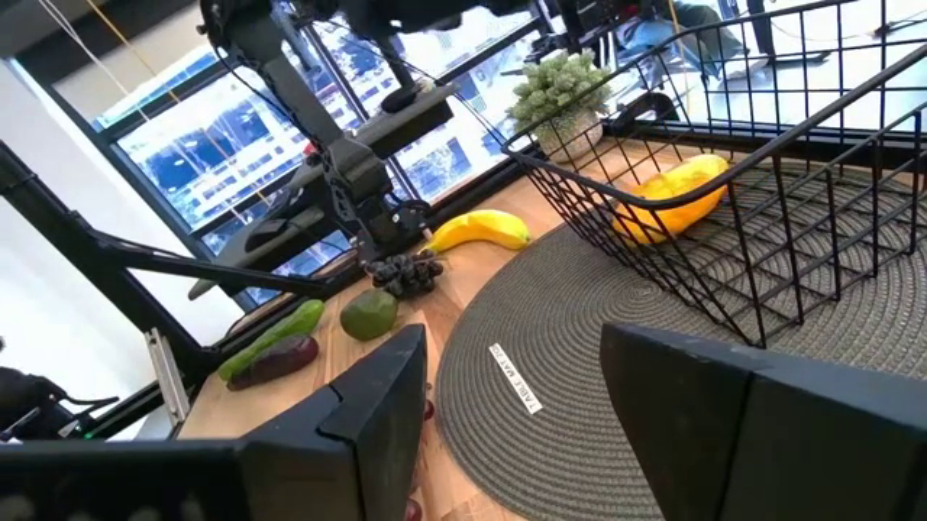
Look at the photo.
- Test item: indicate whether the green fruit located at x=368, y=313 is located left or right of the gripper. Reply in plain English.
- Left.
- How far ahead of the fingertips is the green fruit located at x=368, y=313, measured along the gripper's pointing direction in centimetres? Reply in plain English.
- Something like 38.3 centimeters.
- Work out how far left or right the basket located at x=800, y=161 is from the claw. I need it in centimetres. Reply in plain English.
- 27.3 centimeters to the right, more or less.
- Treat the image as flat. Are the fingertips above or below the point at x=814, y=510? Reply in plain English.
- In the image, the fingertips are above the point at x=814, y=510.
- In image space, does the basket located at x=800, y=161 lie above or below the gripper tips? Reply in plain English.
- The basket located at x=800, y=161 appears above the gripper tips in the frame.
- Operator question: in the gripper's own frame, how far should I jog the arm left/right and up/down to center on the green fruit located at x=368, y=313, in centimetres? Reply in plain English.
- The gripper should go 13.1 centimeters to the left and 18.5 centimeters down.
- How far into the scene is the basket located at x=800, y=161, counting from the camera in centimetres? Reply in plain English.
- Roughly 40.7 centimeters.
